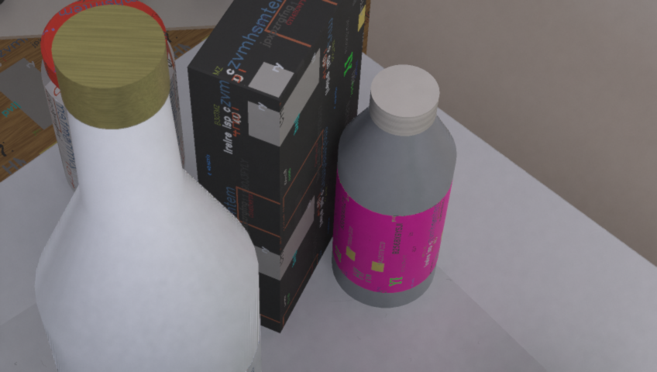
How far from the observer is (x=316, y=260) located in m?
0.633

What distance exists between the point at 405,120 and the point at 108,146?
0.689ft

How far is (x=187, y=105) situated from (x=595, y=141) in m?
0.273

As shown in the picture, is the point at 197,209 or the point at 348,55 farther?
the point at 348,55

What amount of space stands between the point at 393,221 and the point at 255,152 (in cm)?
9.1

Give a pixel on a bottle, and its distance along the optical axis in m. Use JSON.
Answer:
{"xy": [139, 221], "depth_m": 0.364}

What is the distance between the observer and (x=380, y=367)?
60.7cm

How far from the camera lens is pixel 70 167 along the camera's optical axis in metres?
0.635

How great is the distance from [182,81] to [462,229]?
0.615ft

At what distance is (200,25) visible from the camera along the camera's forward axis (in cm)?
198.2

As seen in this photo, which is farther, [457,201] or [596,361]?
[457,201]

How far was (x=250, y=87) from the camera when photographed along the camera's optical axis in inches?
18.53

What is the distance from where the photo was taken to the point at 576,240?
2.150 feet

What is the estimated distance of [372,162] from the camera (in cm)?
54.5

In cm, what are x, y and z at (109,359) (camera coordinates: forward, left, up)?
(39.2, 7.0, -5.6)

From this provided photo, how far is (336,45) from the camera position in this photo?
51.8cm

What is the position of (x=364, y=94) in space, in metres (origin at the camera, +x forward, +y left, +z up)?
(0.711, -0.021, 0.054)

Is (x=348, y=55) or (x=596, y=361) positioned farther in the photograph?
(x=596, y=361)
